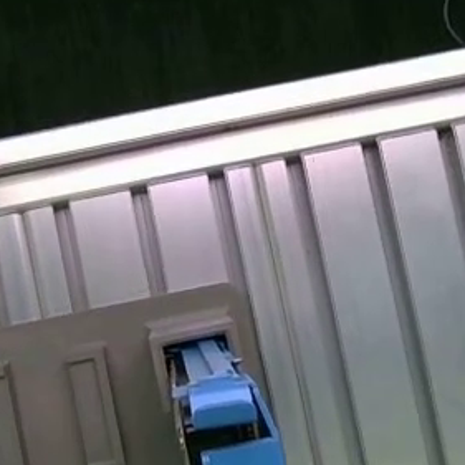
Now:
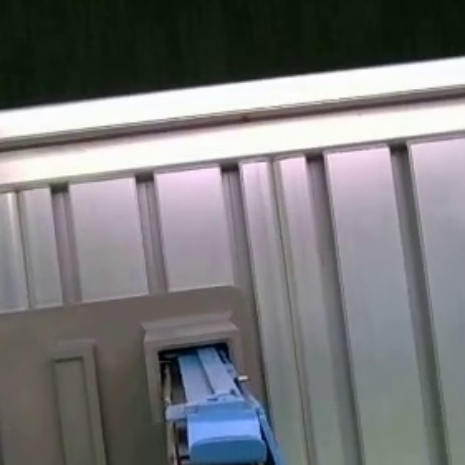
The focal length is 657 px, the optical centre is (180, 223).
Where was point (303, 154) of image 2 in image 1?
[283, 157]
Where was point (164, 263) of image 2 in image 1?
[162, 267]
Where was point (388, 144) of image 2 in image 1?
[359, 142]
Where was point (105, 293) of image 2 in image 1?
[110, 299]
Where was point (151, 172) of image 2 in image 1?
[144, 185]
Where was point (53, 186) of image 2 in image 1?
[55, 204]
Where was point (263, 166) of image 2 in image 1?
[247, 171]
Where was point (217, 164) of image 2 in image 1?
[204, 172]
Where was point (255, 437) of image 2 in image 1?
[247, 401]
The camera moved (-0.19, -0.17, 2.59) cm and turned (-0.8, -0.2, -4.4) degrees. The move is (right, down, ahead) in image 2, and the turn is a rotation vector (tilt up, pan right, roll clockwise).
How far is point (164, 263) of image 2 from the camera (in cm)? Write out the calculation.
In image 1: (162, 267)
Lens distortion: small
With the camera's turn undone = (162, 267) rotated by (0.8, 0.2, 4.4) degrees = (161, 256)
Shift in y = 256 − 263 = -7 px, too small to triangulate
Depth ≈ 30.2 cm
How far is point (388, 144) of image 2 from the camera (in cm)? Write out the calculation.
In image 1: (359, 142)
Lens distortion: small
With the camera's turn undone = (359, 142) rotated by (0.8, 0.2, 4.4) degrees = (368, 147)
Shift in x = 368 − 388 = -20 px
Pixels from centre = 368 − 180 = 188 px
Depth = (focal length × move right − pixels from centre × move ahead) ÷ shift = (657 × (-0.19) − 188 × 2.59) ÷ (-20) = (-124.83 − 486.92) ÷ (-20) = -611.75 ÷ (-20) = 30.6 cm
